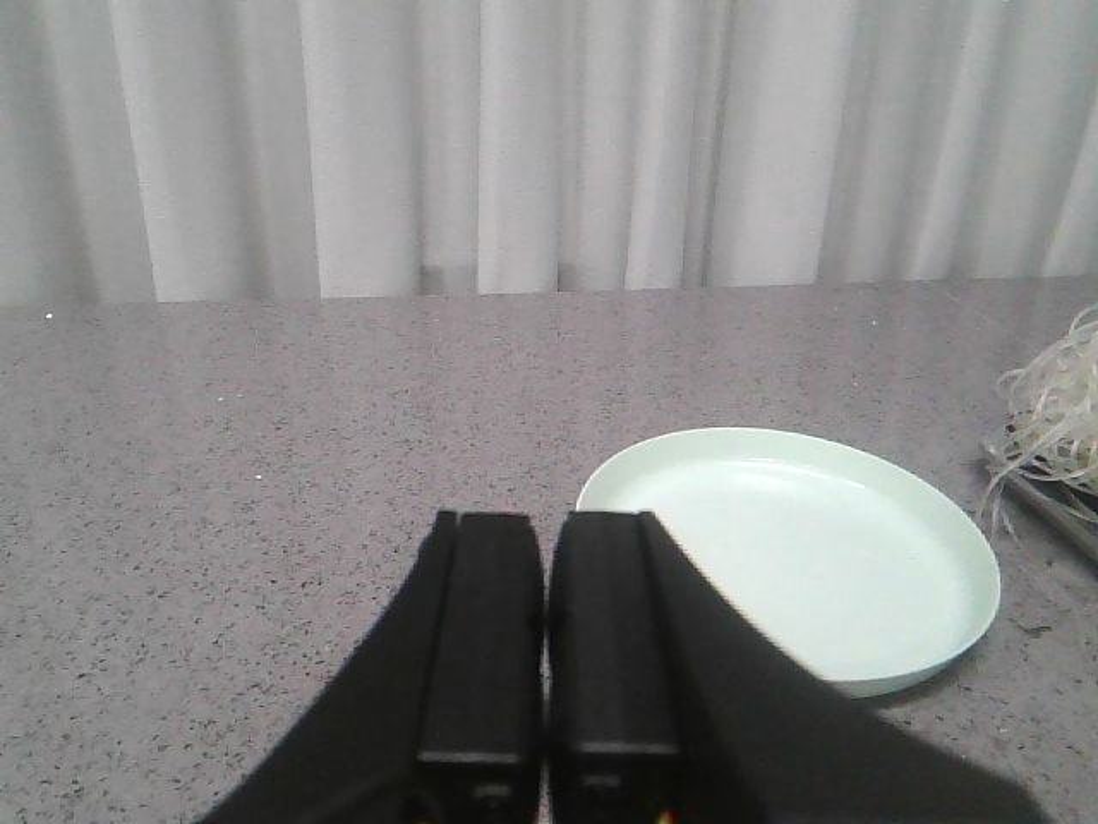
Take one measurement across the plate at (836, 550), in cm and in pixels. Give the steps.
Physical span ≈ 18.0 cm
Edge pixels: (666, 435), (968, 647)
Apparent span = √((968 - 666)² + (647 - 435)²) = 369 px
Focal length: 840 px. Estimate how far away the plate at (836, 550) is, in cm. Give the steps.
Depth = focal length × physical span / apparent span = 840 × 18.0 / 369 = 41.0 cm
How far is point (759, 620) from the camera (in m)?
0.358
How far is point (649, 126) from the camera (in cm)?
68.4
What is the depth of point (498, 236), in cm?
71.0
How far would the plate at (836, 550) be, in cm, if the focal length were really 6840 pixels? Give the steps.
Depth = focal length × physical span / apparent span = 6840 × 18.0 / 369 = 333.7 cm
